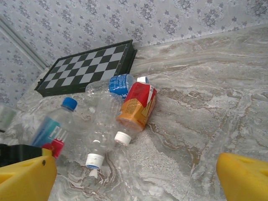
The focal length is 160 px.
The left/right displacement of the white cap near (95, 160) relative to the tool tip is 7.2 cm to the left.
The red label near (138, 104) lies roughly 23.2 cm from the fingertips.
Counting only the direction the gripper points, the white cap near (95, 160) is ahead of the jaw tips by 15.3 cm.
